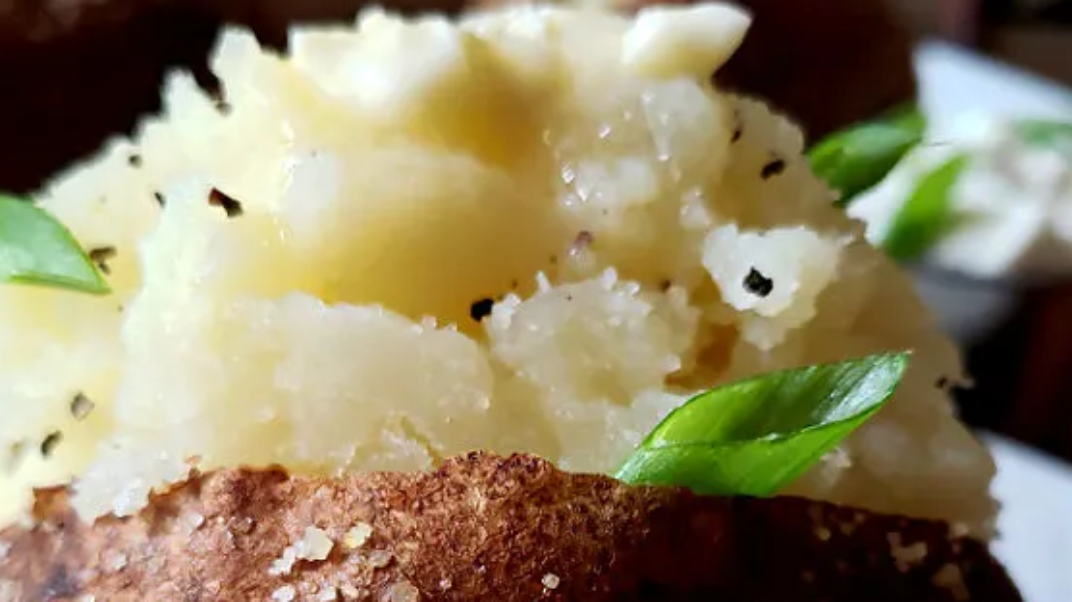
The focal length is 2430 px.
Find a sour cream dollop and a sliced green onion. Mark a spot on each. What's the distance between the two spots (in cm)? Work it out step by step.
Sour cream dollop: pixel (1018, 205), depth ≈ 31.4 cm
Sliced green onion: pixel (762, 427), depth ≈ 17.3 cm
Difference across the image ≈ 6.1 cm
Depth difference = 31.4 - 17.3 = 14.1 cm
Total distance = sqrt(difference across the image^2 + depth difference^2) = sqrt(6.1^2 + 14.1^2) = 15.4 cm
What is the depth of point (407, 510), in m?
0.173
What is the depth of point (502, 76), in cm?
18.7
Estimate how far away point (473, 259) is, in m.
0.181
